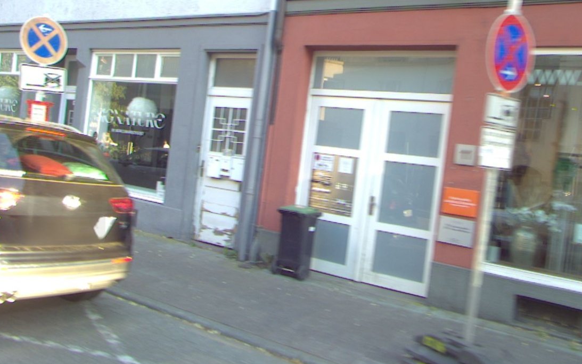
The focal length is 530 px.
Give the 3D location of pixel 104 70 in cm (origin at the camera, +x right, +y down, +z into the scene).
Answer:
(-359, -208, 1022)

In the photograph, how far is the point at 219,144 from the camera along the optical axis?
28.7 ft

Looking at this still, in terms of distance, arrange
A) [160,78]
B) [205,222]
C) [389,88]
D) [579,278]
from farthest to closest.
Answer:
[160,78] → [205,222] → [389,88] → [579,278]

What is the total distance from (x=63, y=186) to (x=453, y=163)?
428 cm

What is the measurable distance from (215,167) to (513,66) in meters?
5.28

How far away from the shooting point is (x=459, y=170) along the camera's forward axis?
6208 millimetres

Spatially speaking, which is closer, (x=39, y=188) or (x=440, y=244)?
(x=39, y=188)

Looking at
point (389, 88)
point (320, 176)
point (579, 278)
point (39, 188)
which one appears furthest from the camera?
point (320, 176)

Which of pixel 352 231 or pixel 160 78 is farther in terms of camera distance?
pixel 160 78

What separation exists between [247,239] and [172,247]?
1348mm

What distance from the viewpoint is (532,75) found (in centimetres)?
420

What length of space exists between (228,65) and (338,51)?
218 centimetres

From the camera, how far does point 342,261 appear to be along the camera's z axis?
7400mm

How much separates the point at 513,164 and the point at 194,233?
5.69 metres

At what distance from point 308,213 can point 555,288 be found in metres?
3.03

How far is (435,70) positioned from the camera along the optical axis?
6753 mm

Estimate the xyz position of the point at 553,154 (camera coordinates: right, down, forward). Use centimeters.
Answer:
(501, -50, 986)

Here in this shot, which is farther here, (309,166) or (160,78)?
(160,78)

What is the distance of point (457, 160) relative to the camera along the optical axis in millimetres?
6249

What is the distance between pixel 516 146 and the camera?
4.17 metres

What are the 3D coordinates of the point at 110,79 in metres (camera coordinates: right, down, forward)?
(-3.33, -1.82, 9.79)

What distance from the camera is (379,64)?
714cm

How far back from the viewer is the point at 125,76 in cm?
972
